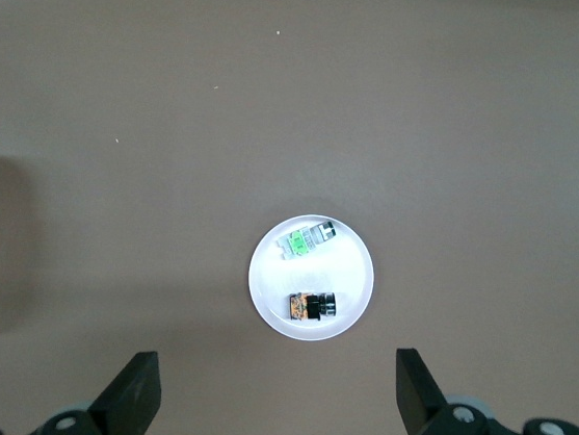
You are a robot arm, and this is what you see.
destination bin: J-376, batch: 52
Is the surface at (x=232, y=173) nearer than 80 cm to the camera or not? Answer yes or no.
Yes.
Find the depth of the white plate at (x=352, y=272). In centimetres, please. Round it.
61
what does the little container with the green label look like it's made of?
clear glass or plastic
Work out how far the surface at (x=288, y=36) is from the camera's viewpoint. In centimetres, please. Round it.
62
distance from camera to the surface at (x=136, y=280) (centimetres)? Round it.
60
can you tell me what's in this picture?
two small bottle-like containers, one with a green label and one with an orange patterned label and a black top, sit on a round white plate on a plain grey-brown surface, with dark gripper fingers at the bottom corners.
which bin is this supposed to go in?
it should go in bin J-376.
